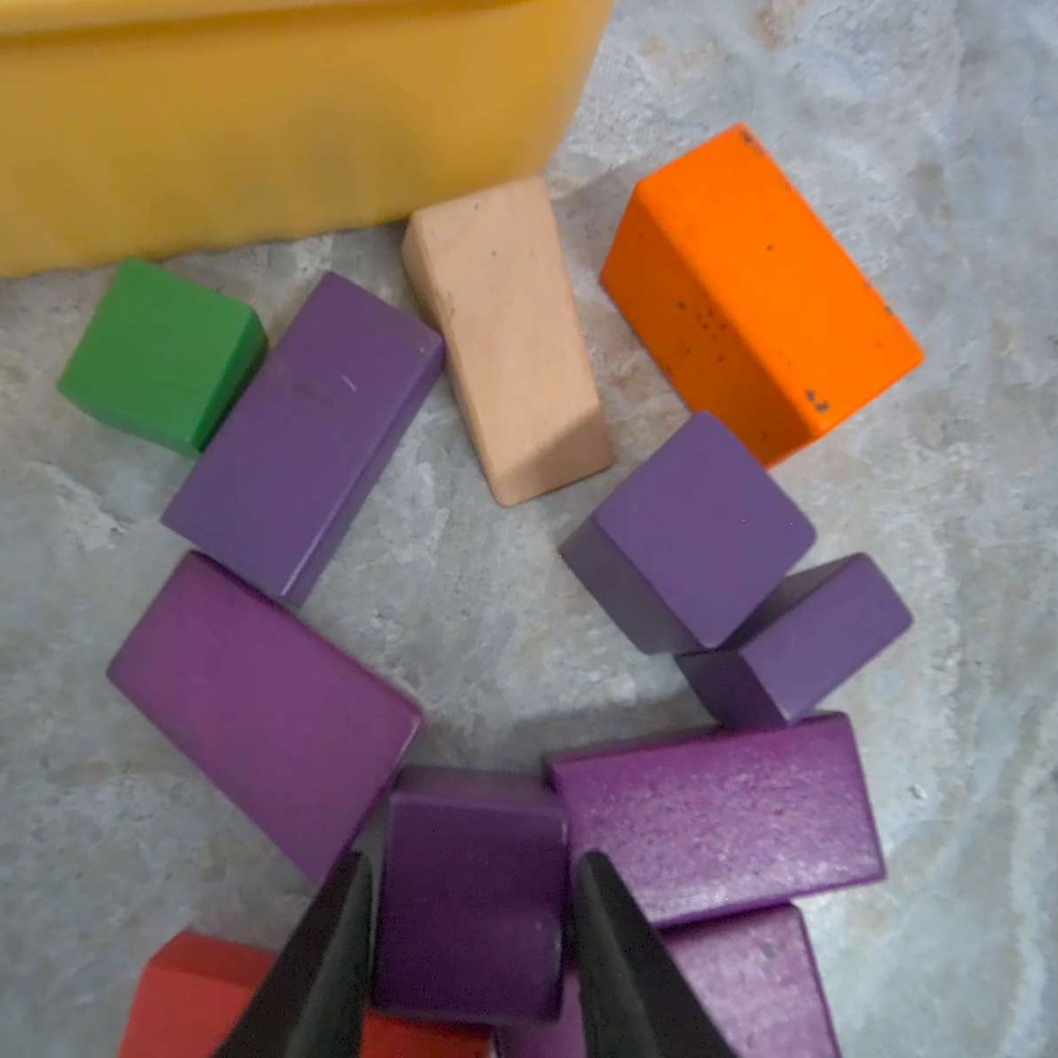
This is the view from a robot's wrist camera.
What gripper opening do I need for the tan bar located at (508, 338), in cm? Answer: 3.0 cm
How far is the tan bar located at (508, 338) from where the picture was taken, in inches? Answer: 4.9 in
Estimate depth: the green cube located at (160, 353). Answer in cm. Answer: 11.9 cm
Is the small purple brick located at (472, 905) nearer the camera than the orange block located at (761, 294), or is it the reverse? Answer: The small purple brick
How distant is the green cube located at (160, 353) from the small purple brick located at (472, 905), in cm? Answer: 11.1 cm
